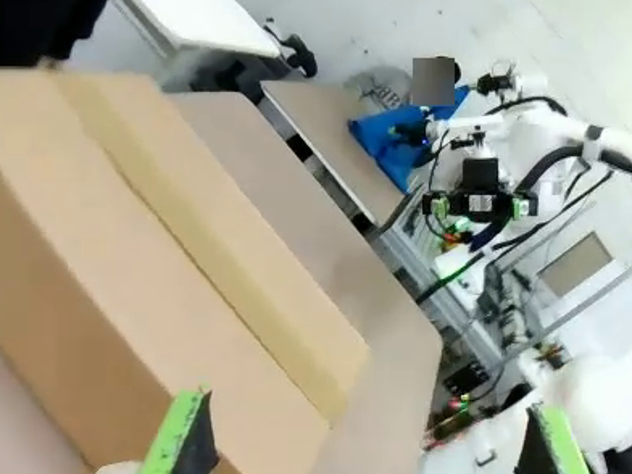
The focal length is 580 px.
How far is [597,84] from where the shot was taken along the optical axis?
2784 millimetres

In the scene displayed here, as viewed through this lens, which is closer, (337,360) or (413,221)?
(337,360)

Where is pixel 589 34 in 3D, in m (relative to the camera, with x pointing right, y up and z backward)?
(1.426, 1.086, -2.731)

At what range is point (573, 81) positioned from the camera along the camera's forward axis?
9.242ft

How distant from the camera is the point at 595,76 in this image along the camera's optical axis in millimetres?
2777

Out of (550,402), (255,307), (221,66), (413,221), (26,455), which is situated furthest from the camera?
(221,66)

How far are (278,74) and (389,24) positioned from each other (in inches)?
26.83

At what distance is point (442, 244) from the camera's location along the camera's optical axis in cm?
202.5

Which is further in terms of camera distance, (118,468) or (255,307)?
(255,307)

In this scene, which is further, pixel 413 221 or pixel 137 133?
pixel 413 221

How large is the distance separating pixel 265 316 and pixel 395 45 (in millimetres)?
2872

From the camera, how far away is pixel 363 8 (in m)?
3.033

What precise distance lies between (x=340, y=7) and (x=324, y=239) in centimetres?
250.4

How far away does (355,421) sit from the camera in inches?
24.81

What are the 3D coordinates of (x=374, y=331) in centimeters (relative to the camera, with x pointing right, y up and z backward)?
(8.4, -13.5, -82.9)

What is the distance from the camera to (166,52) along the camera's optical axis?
1.178m

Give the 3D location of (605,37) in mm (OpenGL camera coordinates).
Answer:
(1512, 1072, -2709)

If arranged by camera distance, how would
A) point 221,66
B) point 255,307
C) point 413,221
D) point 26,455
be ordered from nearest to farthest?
1. point 26,455
2. point 255,307
3. point 413,221
4. point 221,66

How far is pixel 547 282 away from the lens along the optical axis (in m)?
2.326

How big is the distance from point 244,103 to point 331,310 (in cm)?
62.6

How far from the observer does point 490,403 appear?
1924 millimetres

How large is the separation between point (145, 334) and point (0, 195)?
4.84 inches

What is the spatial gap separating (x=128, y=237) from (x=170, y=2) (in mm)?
903
